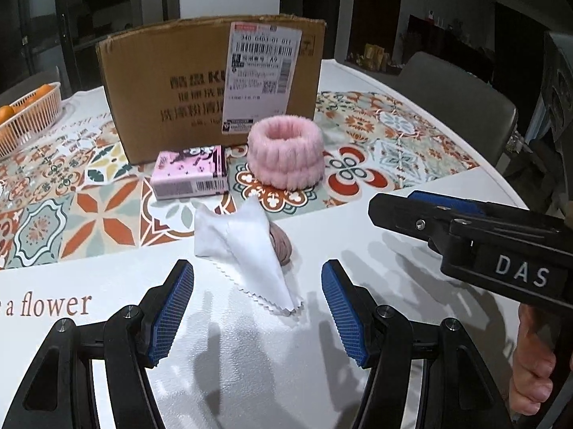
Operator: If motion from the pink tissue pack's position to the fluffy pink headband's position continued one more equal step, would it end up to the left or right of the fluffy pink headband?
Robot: Right.
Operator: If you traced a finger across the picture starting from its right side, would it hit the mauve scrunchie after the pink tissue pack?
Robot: No.
